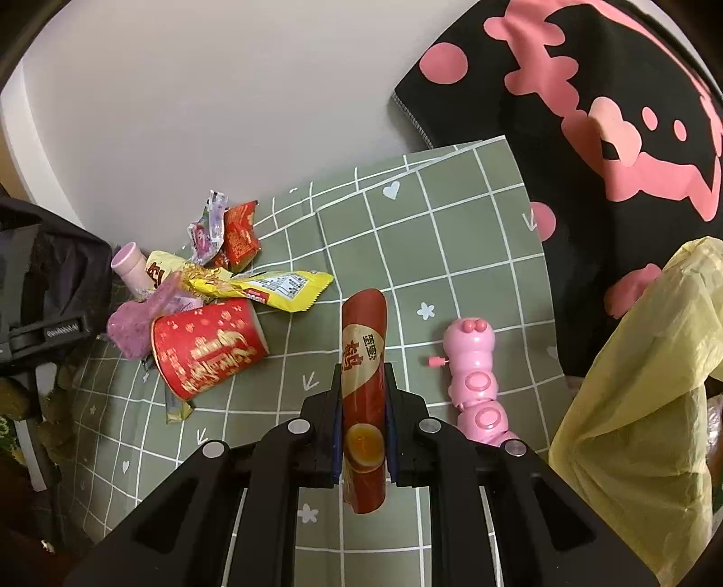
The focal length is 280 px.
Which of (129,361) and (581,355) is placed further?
(129,361)

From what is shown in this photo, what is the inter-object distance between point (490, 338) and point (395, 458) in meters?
0.133

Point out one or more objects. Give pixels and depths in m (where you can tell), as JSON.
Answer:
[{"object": "pink caterpillar toy", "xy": [475, 375], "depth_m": 0.166}, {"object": "bench", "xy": [452, 252], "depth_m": 0.197}, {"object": "red sausage stick", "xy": [363, 388], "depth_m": 0.090}, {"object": "yellow plastic bag", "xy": [646, 406]}]

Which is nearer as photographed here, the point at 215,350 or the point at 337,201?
the point at 215,350

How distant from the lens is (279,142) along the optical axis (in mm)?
242

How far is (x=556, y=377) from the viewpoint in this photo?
0.552 ft

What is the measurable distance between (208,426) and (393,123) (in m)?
0.321

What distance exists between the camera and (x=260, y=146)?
243 mm

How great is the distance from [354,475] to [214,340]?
0.148 meters

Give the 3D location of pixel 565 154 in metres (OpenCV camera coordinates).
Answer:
(0.161, -0.117, 0.153)

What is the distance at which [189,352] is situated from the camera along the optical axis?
172 mm

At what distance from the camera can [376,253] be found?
227 millimetres

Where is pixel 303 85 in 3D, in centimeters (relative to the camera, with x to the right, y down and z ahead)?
(-5.4, -20.2, 19.7)

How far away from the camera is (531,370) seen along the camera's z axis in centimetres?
18.0

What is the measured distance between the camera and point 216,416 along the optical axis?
193 mm

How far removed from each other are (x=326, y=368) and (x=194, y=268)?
0.185 metres

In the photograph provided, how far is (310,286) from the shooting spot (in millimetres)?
229

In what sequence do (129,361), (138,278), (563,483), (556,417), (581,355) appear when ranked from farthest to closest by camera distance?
(138,278), (129,361), (581,355), (556,417), (563,483)
